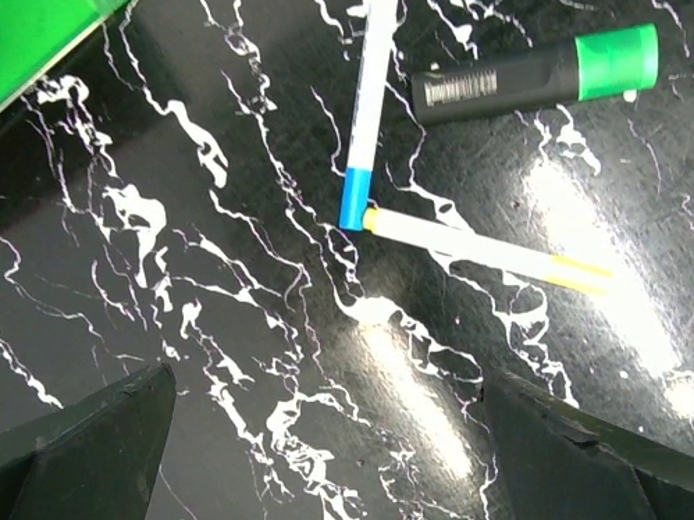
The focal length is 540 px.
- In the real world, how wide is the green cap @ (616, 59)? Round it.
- Approximately 3 centimeters
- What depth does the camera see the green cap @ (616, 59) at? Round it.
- Approximately 23 centimeters
